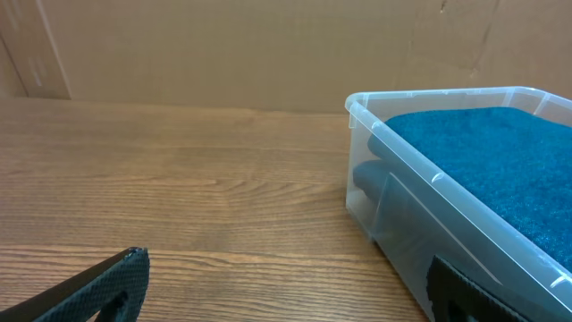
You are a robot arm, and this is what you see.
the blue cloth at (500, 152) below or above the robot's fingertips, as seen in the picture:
above
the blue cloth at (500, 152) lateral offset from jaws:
right by 18 centimetres
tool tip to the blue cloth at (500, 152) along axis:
15 centimetres
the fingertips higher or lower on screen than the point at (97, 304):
higher
